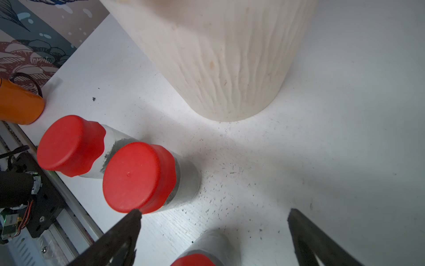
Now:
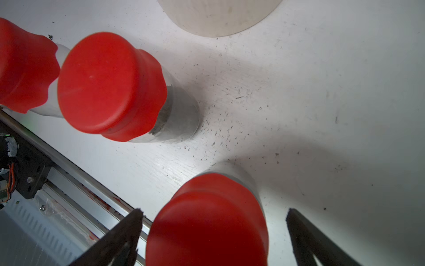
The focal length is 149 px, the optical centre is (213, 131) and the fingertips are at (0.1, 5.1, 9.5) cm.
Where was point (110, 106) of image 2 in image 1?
[137, 196]
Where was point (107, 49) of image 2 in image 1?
[142, 156]
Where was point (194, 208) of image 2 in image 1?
out of view
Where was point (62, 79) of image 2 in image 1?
[108, 169]
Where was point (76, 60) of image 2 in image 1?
[120, 158]
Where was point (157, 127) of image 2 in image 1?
[165, 204]
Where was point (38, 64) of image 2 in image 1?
[92, 147]
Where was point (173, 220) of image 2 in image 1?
out of view
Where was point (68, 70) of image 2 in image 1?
[114, 164]
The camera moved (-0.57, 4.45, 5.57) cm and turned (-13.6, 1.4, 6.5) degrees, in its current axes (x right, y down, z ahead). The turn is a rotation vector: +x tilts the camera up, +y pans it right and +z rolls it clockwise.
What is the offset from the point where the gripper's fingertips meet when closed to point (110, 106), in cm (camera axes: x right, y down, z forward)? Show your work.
Match in image 1: (137, 196)
Lens distortion: small, but non-square pixels can throw off triangulation
Depth ≈ 9.2 cm
Right of the camera = (x - centre x) * depth / focal length = (110 - 213) * 9.2 / 149 = -6.4 cm
Down from the camera = (y - centre y) * depth / focal length = (106 - 131) * 9.2 / 149 = -1.5 cm
Offset = (right, down, depth) - fingertips = (-6.4, -1.5, 9.2) - (0.1, 5.1, 9.5) = (-6.5, -6.6, -0.3) cm
Is that point where the fingertips would close? no
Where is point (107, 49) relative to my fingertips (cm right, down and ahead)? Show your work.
Match in image 1: (142, 156)
Lens distortion: small, but non-square pixels can throw off triangulation
Depth ≈ 9.6 cm
Right of the camera ≈ -6.8 cm
Down from the camera ≈ -4.9 cm
Offset = (right, down, depth) - fingertips = (-6.8, -4.9, 9.6) - (0.1, 5.1, 9.5) = (-6.9, -10.0, 0.1) cm
Is that point where the fingertips would close? no
